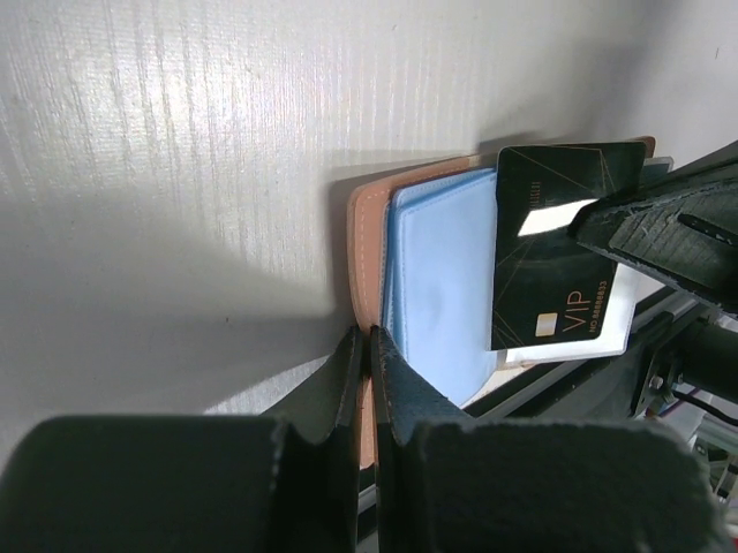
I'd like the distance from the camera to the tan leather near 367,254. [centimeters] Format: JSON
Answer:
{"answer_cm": 13.4}
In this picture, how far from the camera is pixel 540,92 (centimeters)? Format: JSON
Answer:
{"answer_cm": 17.3}
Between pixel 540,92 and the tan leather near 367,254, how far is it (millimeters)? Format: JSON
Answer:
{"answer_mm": 101}
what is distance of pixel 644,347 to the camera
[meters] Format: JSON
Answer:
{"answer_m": 0.361}
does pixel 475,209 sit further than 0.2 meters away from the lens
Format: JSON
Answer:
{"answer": false}
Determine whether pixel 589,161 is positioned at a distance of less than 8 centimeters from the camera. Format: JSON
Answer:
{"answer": false}
